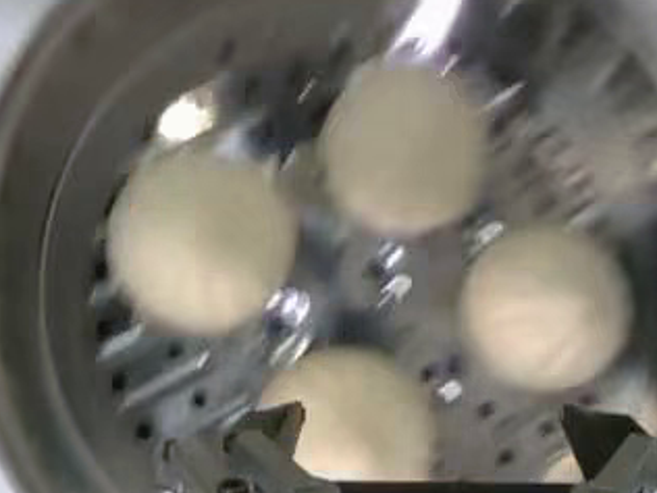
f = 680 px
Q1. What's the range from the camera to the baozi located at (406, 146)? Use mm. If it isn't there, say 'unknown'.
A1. 292

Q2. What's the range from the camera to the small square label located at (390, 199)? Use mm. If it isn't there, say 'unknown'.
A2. unknown

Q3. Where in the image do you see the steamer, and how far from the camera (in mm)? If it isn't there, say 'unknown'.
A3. (21, 244), 263 mm

